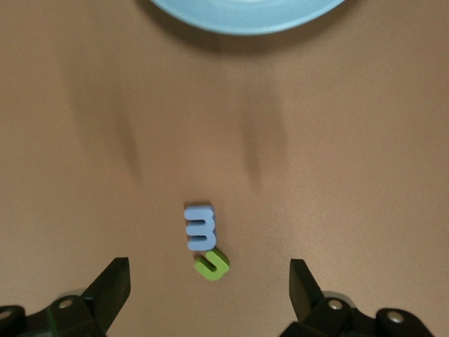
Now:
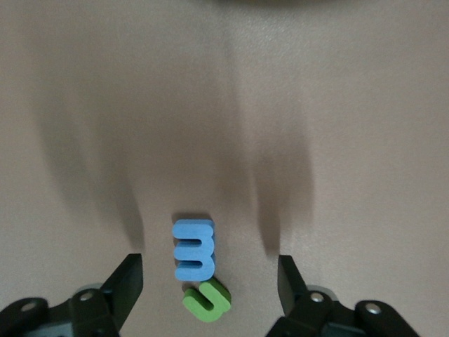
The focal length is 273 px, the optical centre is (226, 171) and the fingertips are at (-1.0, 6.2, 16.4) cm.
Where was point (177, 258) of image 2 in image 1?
[188, 234]
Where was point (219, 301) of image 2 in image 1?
[221, 265]
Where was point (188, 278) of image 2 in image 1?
[197, 248]
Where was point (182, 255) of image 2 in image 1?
[192, 232]
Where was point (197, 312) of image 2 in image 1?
[204, 273]
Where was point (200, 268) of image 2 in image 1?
[205, 241]
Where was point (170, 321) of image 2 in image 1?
[186, 281]
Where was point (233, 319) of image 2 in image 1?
[232, 278]
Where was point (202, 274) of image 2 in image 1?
[207, 245]
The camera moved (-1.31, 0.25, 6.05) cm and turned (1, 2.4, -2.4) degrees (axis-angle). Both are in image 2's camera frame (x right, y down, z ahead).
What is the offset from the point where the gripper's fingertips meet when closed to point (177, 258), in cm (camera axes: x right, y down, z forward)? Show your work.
Same point in image 1: (188, 234)
Lens distortion: small
Without the rotation = (188, 234) rotated by (-1, -2.4, 2.4) degrees = (173, 238)
Parallax in y = 238 - 258 = -20 px
Pixels from centre = 238 - 171 = 67 px
Depth = (focal length * move down - pixels from centre * move ahead) / parallax = (273 * 0.25 - 67 * 6.05) / (-20) = (68.25 - 405.35) / (-20) = -337.1 / (-20) = 16.9 cm
Right of the camera = (x - centre x) * depth / focal length = (177 - 226) * 16.9 / 273 = -3.0 cm
Down from the camera = (y - centre y) * depth / focal length = (258 - 171) * 16.9 / 273 = 5.4 cm
Offset = (right, down, depth) - fingertips = (-3.0, 5.4, 16.9) - (-1.0, 6.2, 16.4) = (-2.0, -0.8, 0.5) cm
Would the fingertips close on that exact spot? maybe
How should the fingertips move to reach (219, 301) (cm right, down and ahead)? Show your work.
Same point in image 1: (221, 265)
Lens distortion: small
Without the rotation = (221, 265) rotated by (-1, -2.4, 2.4) degrees = (205, 270)
Parallax in y = 270 - 301 = -31 px
Pixels from centre = 270 - 171 = 99 px
Depth = (focal length * move down - pixels from centre * move ahead) / parallax = (273 * 0.25 - 99 * 6.05) / (-31) = (68.25 - 598.95) / (-31) = -530.7 / (-31) = 17.1 cm
Right of the camera = (x - centre x) * depth / focal length = (219 - 226) * 17.1 / 273 = -0.4 cm
Down from the camera = (y - centre y) * depth / focal length = (301 - 171) * 17.1 / 273 = 8.1 cm
Offset = (right, down, depth) - fingertips = (-0.4, 8.1, 17.1) - (-1.0, 6.2, 16.4) = (0.6, 1.9, 0.7) cm
Would the fingertips close on that exact spot? no
